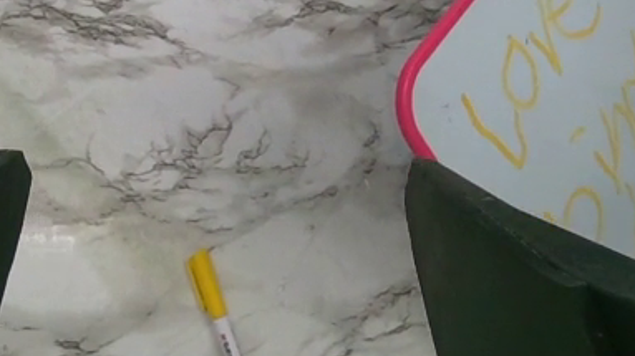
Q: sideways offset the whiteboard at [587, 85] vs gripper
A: right: 0.191 m
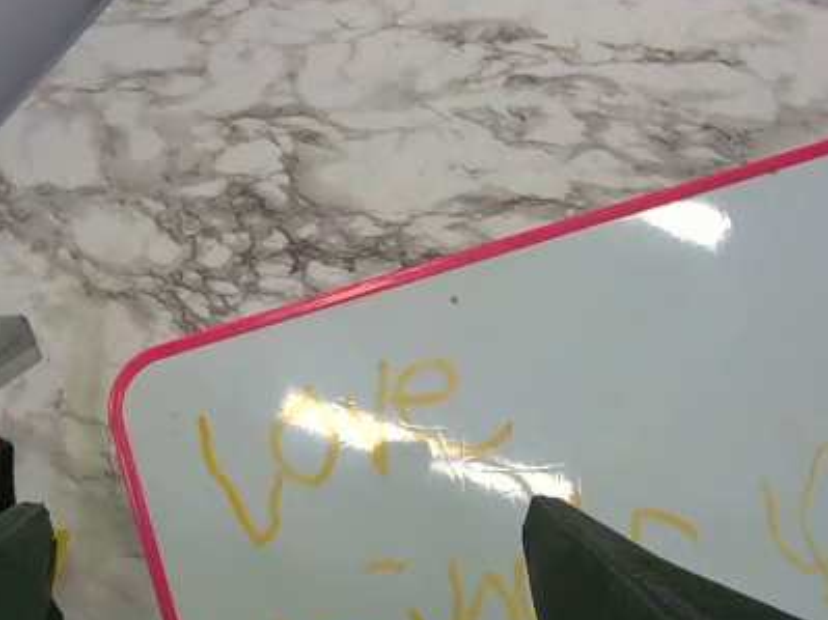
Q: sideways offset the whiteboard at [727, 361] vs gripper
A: right: 0.160 m
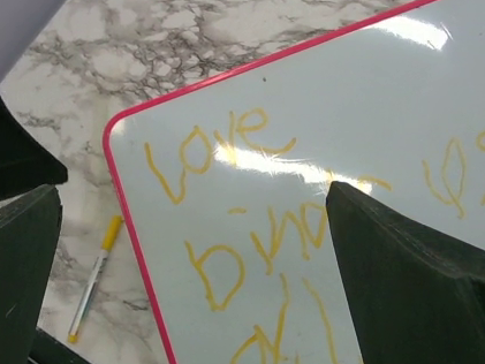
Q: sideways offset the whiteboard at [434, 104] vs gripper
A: right: 0.175 m
